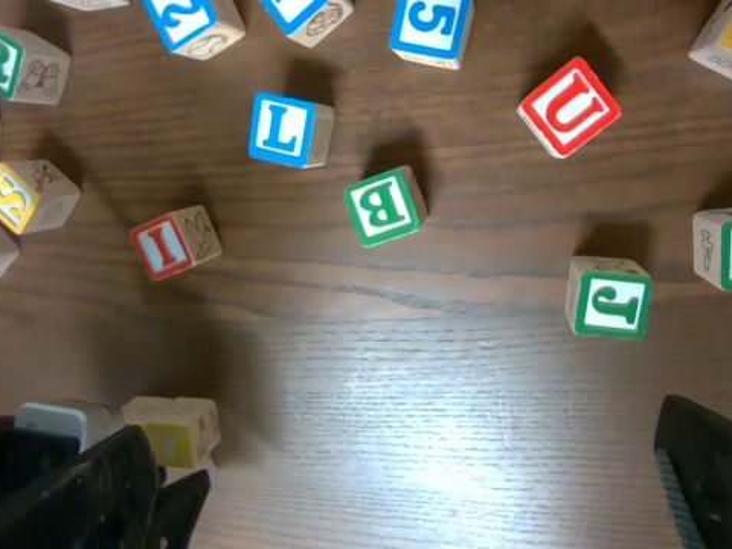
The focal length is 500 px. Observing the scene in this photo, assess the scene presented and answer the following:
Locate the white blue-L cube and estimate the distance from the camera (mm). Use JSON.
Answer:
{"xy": [288, 128], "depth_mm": 230}

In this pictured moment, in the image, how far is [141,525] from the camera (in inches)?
3.64

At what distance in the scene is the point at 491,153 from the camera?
239mm

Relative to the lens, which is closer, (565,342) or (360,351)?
(565,342)

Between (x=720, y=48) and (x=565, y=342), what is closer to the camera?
(x=720, y=48)

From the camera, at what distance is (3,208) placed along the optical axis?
28.3 centimetres

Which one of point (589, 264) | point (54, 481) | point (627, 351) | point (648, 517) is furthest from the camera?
point (648, 517)

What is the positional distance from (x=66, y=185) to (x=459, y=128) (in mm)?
230

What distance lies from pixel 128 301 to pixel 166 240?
78mm

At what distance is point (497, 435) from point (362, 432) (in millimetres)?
80

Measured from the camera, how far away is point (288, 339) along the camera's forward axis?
294 millimetres

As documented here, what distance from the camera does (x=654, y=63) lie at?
0.695 ft

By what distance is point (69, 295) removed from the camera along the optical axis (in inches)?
12.80

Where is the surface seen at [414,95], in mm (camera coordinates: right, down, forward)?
(24, -88, 241)

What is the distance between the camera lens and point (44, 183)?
285mm

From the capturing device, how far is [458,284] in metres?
0.26

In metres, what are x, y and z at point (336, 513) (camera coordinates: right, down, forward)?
(-0.019, 0.153, 0.319)

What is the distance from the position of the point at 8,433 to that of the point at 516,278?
0.809 ft
